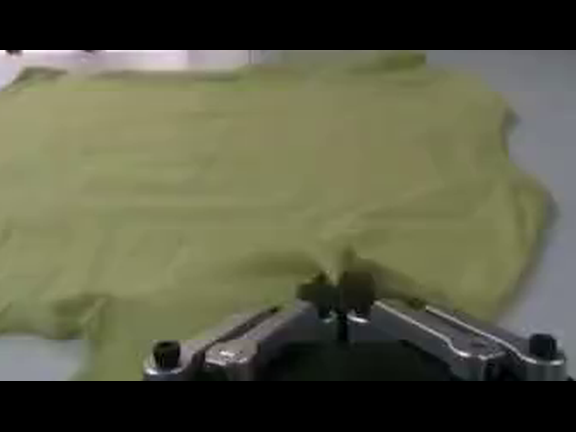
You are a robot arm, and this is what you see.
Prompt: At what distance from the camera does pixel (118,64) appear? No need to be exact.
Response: Pixel (118,64) sits about 0.70 meters away.

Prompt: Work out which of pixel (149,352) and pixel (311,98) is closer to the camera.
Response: Pixel (149,352).

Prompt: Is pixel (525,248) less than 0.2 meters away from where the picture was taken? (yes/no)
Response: No.

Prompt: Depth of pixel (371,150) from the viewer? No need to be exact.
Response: Looks like 0.42 meters.

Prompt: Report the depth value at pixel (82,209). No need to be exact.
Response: Looks like 0.39 meters.

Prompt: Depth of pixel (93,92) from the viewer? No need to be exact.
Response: That's 0.60 meters.

